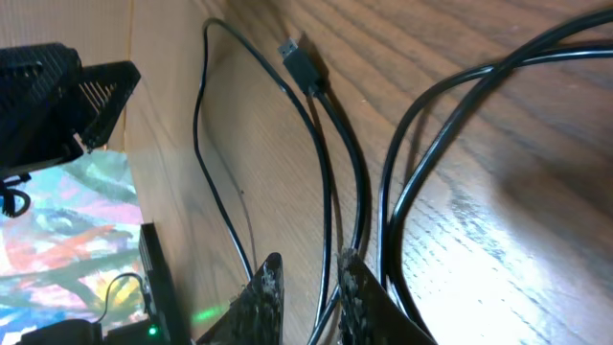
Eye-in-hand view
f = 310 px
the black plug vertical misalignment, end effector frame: 5.3 centimetres up.
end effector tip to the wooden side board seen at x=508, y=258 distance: 7.3 centimetres.
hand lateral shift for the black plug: 0.3 centimetres left.
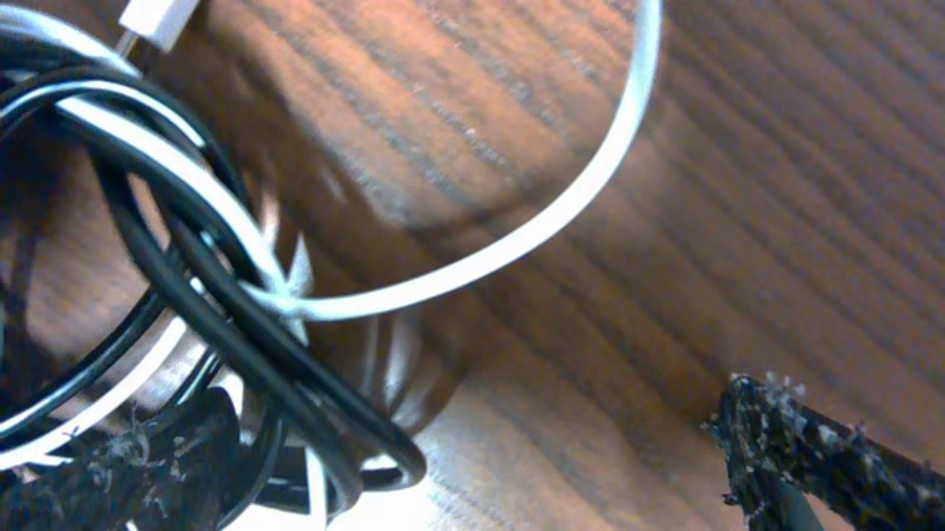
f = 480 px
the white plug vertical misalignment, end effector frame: 7.4 centimetres up.
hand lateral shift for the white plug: 5.9 centimetres left.
